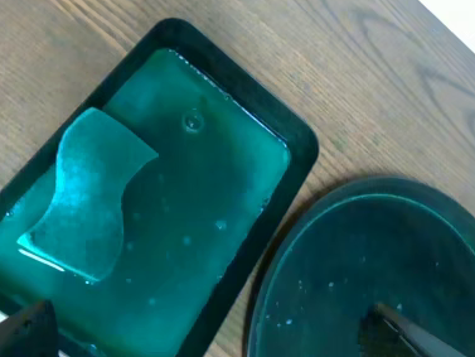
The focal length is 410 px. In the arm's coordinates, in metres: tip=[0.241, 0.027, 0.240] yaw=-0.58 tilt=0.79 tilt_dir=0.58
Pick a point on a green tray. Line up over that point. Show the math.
Green tray: pixel (238, 144)
Going straight down, the gripper lands at: (86, 294)
Offset right in the image ≈ 0.128 m
Offset up in the image ≈ 0.139 m
Image right, in the arm's axes = (cos(yaw), sin(yaw)) = (cos(-0.58), sin(-0.58)) = (0.836, -0.548)
Image up, in the arm's axes = (-sin(yaw), cos(yaw)) = (0.548, 0.836)
Move = offset right × image right + offset up × image up = 0.128 × (0.836, -0.548) + 0.139 × (0.548, 0.836) = (0.183, 0.046) m
New position = tip + move = (0.241, 0.027) + (0.183, 0.046) = (0.424, 0.073) m
Distance to move = √(0.183² + 0.046²) = 0.189 m
Lined up before moving (within 0.02 m)? 0.189 ≥ 0.02, so no
